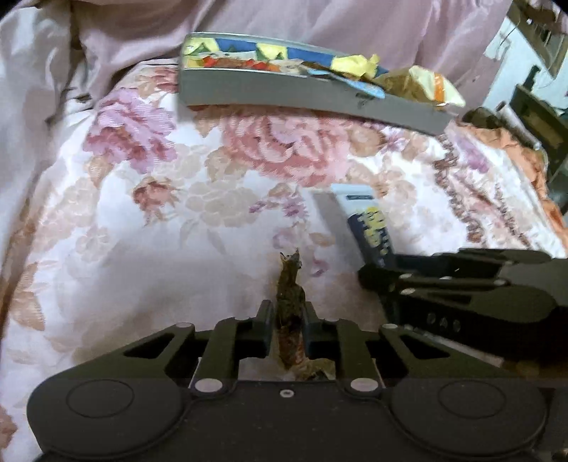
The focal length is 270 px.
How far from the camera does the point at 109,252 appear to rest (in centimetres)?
17.5

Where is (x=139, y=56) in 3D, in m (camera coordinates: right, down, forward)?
(-0.209, -0.268, 0.260)

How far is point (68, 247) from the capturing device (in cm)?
16.5

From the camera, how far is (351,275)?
0.223 meters

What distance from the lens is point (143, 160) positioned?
0.223 metres

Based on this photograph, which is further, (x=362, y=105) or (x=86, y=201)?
(x=362, y=105)

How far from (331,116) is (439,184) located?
0.678 feet

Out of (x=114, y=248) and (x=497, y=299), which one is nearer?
(x=497, y=299)

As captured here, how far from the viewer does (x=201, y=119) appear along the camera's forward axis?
23.9 centimetres

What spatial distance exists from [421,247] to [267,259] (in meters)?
0.173

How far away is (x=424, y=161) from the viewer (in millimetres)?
336

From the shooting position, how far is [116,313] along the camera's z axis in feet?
0.485

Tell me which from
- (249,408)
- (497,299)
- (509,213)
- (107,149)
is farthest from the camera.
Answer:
(509,213)

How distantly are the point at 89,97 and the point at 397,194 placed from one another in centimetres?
43.2

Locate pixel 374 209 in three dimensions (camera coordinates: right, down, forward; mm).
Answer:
(78, -32, 226)

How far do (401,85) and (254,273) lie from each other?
29.4cm

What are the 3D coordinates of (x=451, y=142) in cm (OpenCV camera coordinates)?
(26.2, -16.5, 34.1)

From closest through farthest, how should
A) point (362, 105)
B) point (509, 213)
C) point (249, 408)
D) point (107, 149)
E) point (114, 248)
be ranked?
point (249, 408)
point (114, 248)
point (107, 149)
point (362, 105)
point (509, 213)

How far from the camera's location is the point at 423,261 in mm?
188

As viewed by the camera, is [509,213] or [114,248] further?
[509,213]

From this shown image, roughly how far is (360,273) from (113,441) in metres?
0.198

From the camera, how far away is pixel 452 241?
0.289 metres

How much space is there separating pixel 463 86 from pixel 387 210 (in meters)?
0.844
